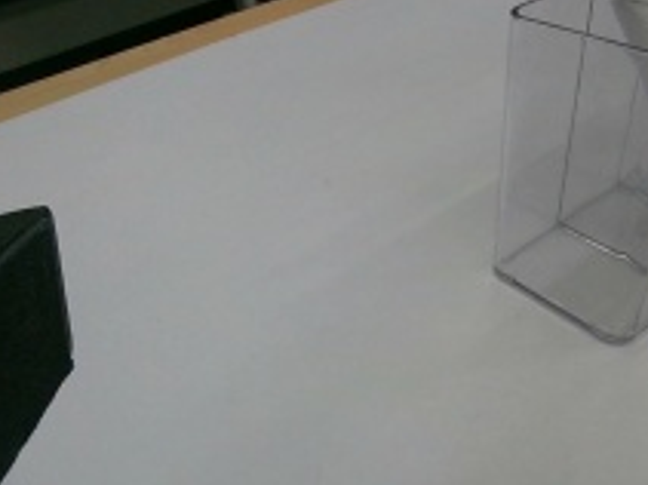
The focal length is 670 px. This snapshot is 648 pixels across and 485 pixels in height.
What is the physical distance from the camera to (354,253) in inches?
11.20

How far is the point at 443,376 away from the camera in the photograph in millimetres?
225

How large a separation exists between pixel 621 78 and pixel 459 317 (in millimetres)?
102

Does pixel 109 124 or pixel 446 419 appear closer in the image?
pixel 446 419

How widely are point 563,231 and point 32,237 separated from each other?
0.184 meters

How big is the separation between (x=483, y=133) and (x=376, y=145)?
57 mm

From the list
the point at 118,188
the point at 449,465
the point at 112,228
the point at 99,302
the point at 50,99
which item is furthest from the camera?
the point at 50,99

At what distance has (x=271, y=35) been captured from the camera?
1.633 feet

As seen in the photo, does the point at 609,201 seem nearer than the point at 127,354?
Yes

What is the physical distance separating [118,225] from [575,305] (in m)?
0.209

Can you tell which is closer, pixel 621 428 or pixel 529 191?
pixel 621 428

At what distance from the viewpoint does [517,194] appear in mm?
233

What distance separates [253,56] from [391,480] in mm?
347

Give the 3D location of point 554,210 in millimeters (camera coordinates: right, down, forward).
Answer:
(77, -11, 223)

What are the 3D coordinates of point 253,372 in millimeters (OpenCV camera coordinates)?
(-25, 46, 235)

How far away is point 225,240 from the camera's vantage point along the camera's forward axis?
0.301m

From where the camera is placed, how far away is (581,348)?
229 millimetres

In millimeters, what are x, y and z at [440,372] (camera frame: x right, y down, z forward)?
(40, 45, 226)

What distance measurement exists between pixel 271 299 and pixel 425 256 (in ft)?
0.216

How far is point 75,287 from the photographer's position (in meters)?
0.286

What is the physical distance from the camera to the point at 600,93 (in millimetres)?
189

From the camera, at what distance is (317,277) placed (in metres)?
0.273

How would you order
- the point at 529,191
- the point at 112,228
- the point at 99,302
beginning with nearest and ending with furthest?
the point at 529,191 < the point at 99,302 < the point at 112,228
